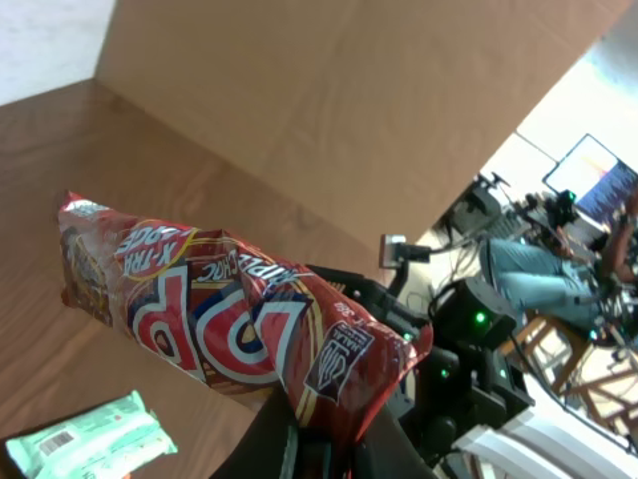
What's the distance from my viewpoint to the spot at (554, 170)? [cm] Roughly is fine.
Somewhere near 267 cm.
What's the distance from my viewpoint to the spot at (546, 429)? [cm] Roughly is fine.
Somewhere near 49 cm.
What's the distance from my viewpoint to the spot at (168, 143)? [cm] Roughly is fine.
Somewhere near 90 cm.
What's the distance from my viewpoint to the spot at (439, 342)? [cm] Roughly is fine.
Somewhere near 47 cm.
